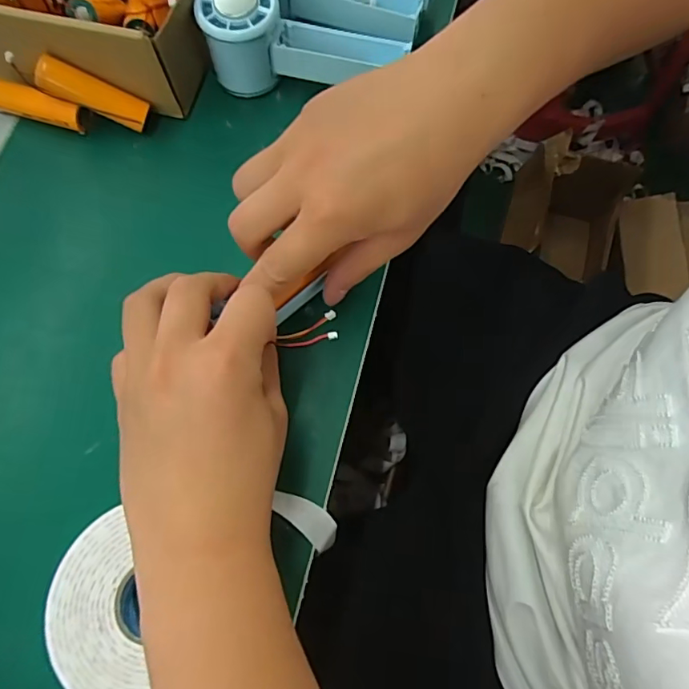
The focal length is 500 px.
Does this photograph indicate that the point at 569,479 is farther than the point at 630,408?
Yes

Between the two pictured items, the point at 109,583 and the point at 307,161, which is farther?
the point at 109,583

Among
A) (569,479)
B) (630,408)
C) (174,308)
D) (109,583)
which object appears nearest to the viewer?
(174,308)

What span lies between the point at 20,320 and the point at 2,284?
0.030m

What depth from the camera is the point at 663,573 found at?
252mm

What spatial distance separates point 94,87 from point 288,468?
0.962 ft

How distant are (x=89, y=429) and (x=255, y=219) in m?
0.173

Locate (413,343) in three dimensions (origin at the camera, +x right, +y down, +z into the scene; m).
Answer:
(0.076, -0.001, 0.552)

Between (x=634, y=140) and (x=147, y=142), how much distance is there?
122.2cm

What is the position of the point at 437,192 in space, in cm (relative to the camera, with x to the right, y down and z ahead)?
(4.7, -7.7, 25.5)

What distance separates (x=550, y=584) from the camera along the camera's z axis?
359 millimetres

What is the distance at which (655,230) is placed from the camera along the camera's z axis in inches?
41.02

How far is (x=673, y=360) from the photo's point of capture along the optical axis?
0.284 metres

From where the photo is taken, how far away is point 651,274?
3.518 ft

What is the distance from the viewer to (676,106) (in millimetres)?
1137

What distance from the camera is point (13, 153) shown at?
0.373 m

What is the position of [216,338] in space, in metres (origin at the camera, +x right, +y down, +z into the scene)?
(-0.057, -0.003, 0.222)

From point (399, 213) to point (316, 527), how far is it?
0.619 feet

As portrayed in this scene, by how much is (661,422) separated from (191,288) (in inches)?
10.65

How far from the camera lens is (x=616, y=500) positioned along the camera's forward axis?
30.2cm

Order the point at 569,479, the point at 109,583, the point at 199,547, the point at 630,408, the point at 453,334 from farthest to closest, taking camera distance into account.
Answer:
the point at 453,334, the point at 569,479, the point at 630,408, the point at 109,583, the point at 199,547

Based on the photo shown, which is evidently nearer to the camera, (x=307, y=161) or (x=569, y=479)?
(x=307, y=161)

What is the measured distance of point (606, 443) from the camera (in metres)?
0.321
